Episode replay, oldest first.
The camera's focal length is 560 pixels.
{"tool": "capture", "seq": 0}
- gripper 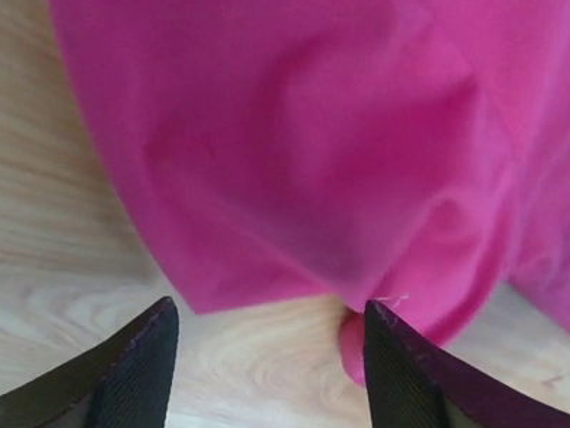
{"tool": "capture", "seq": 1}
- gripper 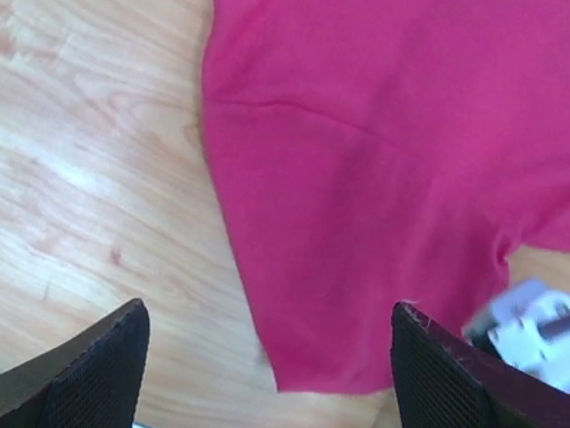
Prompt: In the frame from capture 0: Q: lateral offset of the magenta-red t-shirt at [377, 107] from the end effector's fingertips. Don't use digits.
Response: right by three centimetres

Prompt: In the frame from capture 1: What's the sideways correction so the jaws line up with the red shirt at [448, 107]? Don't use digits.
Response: right by ten centimetres

